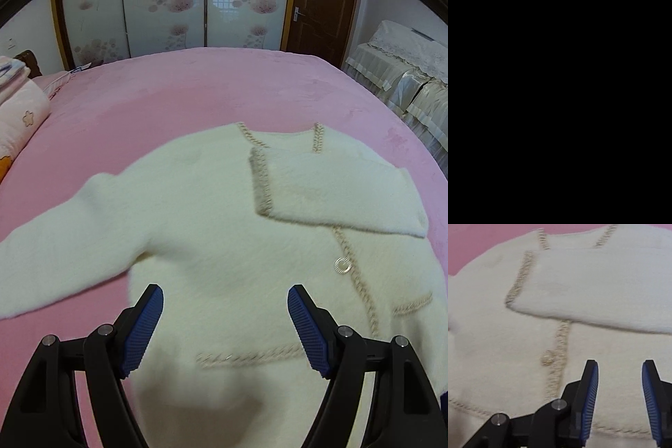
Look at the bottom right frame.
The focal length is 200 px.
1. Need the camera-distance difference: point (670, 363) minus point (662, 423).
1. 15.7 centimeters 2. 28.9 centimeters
1. 15.7 centimeters
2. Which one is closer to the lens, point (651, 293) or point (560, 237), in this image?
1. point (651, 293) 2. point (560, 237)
1. point (651, 293)
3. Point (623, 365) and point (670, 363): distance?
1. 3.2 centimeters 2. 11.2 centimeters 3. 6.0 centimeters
3. 6.0 centimeters
